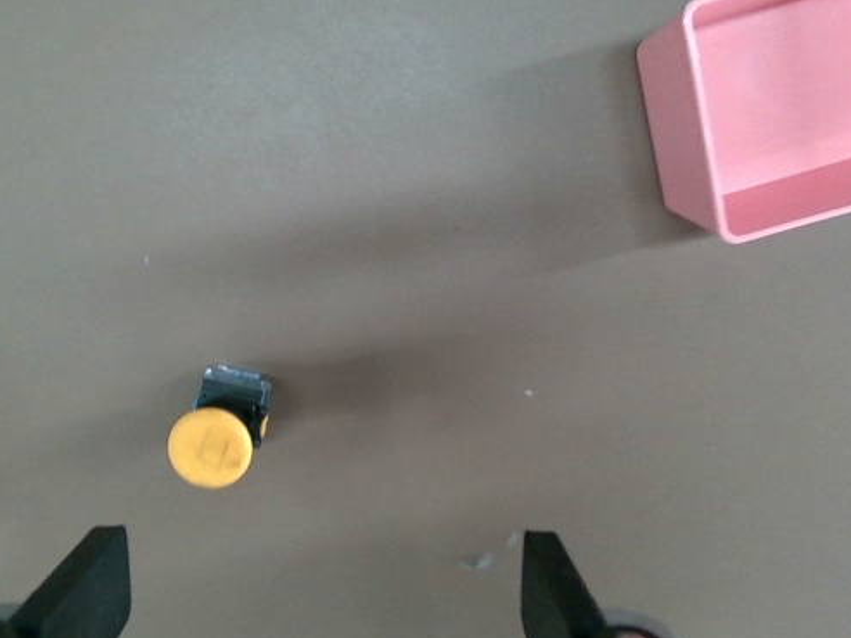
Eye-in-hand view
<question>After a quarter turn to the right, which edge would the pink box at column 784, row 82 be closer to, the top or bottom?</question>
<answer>bottom</answer>
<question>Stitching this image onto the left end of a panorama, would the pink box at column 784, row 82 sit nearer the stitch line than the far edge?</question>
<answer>yes</answer>
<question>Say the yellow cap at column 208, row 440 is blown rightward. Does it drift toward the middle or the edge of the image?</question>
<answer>the middle</answer>
